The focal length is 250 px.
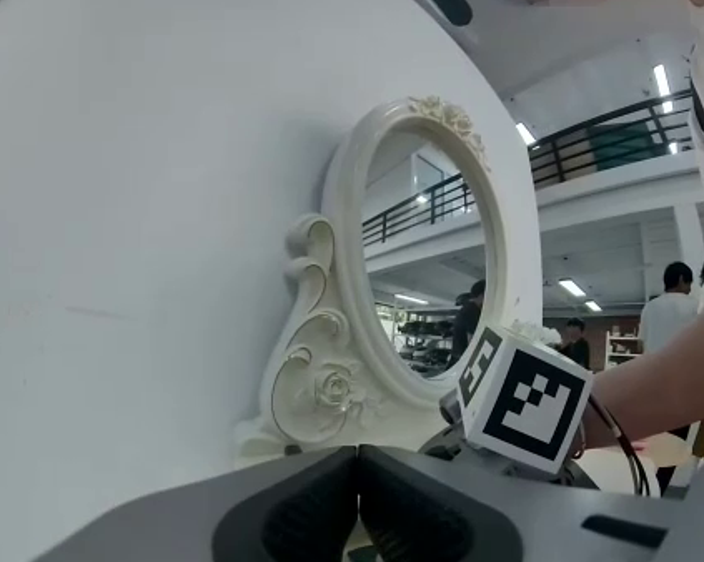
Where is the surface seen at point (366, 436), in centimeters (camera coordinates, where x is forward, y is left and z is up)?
(36.1, -2.4, -25.5)

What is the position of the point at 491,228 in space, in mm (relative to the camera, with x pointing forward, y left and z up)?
(687, -406, 164)

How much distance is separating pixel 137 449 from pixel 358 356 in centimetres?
35.8

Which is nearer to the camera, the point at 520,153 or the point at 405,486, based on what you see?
the point at 405,486

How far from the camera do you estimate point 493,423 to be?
0.371 feet

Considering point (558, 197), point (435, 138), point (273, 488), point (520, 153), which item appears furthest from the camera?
point (558, 197)

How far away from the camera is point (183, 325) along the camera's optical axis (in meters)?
0.304

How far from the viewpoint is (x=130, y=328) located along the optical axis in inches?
10.61

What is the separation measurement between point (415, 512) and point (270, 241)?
1.223 feet

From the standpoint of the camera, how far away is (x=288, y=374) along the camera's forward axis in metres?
0.312

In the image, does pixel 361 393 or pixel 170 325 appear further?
pixel 361 393

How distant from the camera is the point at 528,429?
0.107 metres

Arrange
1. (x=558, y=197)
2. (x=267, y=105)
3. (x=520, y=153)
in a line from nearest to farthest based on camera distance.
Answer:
(x=267, y=105)
(x=520, y=153)
(x=558, y=197)

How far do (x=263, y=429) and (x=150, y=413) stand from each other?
0.538 feet

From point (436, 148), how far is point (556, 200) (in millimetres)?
2505

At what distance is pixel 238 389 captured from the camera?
32.2 cm

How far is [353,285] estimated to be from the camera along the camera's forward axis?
14.56 inches

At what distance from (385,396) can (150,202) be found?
0.470m

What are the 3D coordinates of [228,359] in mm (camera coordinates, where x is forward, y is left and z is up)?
(325, 177, -108)

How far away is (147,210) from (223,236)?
0.118m

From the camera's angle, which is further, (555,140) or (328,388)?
(555,140)

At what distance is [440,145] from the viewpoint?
2.030ft

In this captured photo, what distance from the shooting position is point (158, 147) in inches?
12.40
